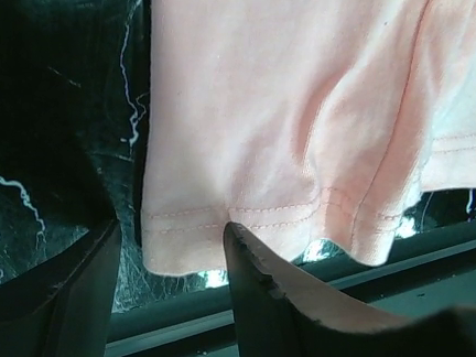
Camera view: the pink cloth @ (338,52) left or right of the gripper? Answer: right
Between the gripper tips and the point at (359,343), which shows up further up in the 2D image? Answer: the gripper tips
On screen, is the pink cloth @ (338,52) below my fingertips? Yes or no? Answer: no
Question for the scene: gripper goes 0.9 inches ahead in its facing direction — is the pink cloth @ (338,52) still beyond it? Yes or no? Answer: yes
